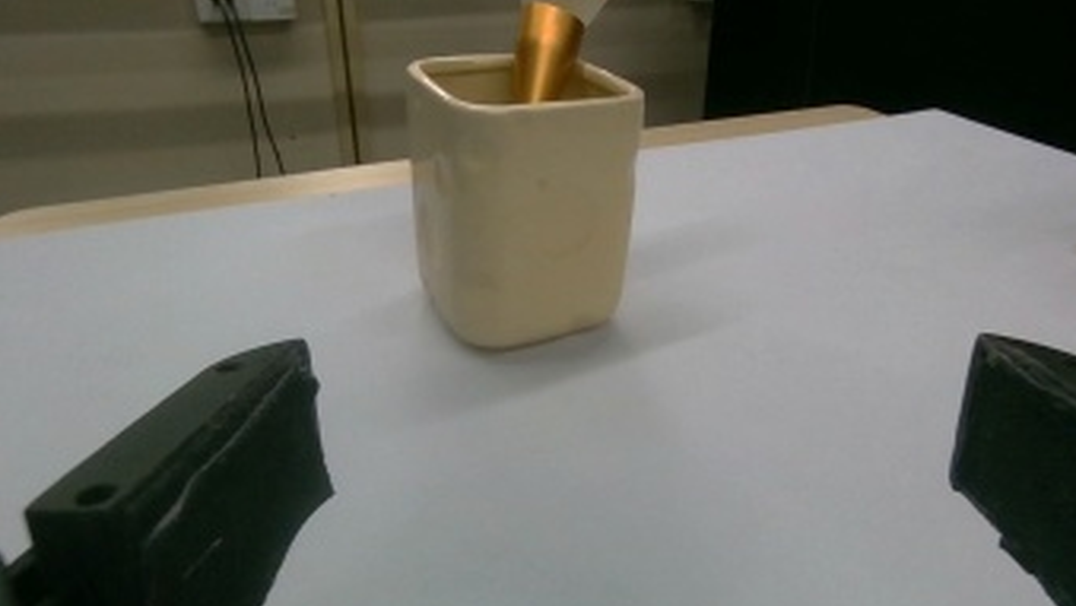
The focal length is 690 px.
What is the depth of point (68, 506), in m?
0.056
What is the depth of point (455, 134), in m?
0.250
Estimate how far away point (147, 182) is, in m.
1.328
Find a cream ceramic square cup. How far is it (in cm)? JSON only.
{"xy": [525, 166], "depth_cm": 25.6}
